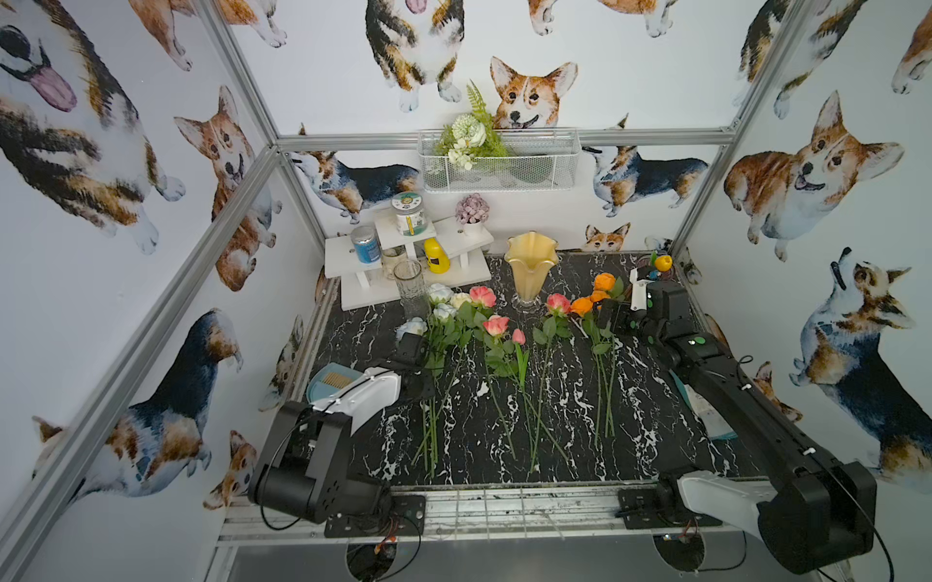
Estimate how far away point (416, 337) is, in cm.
75.1
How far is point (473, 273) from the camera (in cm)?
118.9
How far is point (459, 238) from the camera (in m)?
1.082
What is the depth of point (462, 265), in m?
1.182
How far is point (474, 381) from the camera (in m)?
0.950
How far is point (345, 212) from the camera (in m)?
1.135
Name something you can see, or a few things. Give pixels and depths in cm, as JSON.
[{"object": "white tiered display shelf", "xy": [444, 253], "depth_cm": 105.5}, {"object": "blue tin can", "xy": [366, 241], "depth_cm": 94.7}, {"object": "small clear glass jar", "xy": [391, 256], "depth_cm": 111.5}]
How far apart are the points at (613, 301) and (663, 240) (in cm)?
64.7
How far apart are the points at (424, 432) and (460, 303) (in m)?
0.367
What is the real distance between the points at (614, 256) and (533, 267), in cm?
47.0
